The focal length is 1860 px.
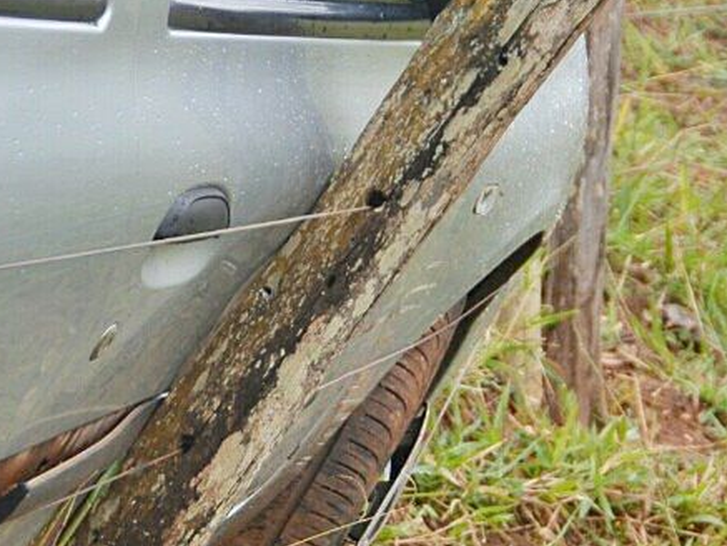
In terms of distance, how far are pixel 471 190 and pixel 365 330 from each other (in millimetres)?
291

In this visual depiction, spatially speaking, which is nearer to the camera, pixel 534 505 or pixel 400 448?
pixel 400 448

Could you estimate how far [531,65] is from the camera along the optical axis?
2415 mm

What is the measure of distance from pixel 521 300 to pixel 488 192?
6.44 ft

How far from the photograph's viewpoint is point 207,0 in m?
2.29

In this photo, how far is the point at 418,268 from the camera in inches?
110

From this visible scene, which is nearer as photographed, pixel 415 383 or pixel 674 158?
pixel 415 383

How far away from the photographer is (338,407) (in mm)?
2952

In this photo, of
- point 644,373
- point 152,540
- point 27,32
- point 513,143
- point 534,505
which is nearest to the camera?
point 27,32

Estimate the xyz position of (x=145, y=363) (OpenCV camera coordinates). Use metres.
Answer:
(-0.28, 0.12, 2.37)

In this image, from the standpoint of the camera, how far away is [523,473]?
180 inches

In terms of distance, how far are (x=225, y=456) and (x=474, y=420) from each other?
7.65ft

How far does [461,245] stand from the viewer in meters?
2.91

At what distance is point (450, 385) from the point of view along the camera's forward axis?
3.50 m

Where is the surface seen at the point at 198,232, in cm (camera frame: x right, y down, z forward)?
(-20, -5, 225)

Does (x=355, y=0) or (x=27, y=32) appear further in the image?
(x=355, y=0)

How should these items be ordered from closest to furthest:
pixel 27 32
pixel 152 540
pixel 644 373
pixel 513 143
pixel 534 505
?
1. pixel 27 32
2. pixel 152 540
3. pixel 513 143
4. pixel 534 505
5. pixel 644 373

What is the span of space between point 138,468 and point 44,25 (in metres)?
0.68

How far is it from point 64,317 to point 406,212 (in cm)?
54

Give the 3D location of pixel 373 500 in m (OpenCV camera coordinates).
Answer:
(0.02, 0.41, 3.39)

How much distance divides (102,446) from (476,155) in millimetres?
617

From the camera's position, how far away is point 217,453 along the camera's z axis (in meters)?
2.41

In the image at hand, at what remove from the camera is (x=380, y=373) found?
303cm
